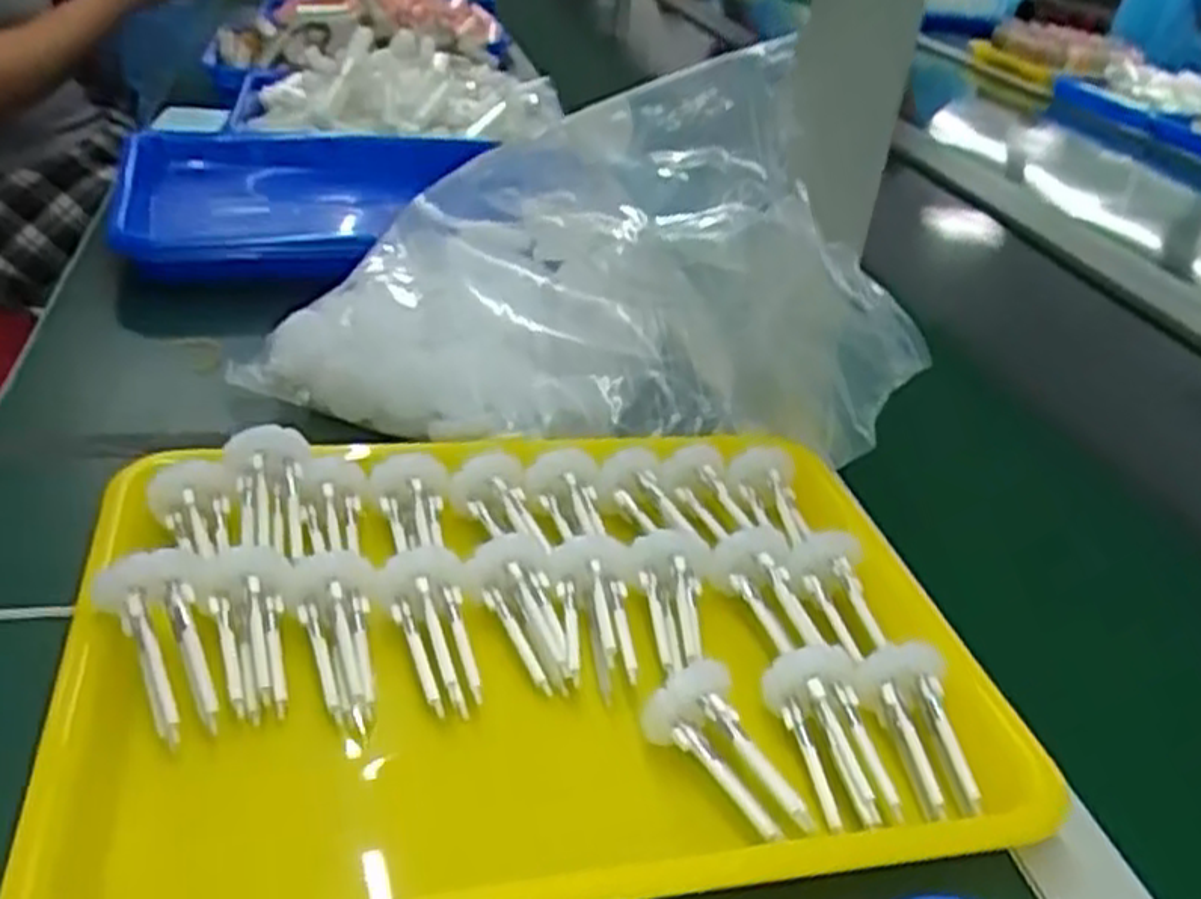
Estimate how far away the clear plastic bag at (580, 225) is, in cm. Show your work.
Endpoints: (228, 379), (788, 136)
True size ~ 31.9 cm
Size in pixels = sqrt((788 - 228)**2 + (379 - 136)**2) = 610 px
Focal length ~ 1030 px
Depth = focal length * true size / size in pixels = 1030 * 31.9 / 610 = 53.9 cm
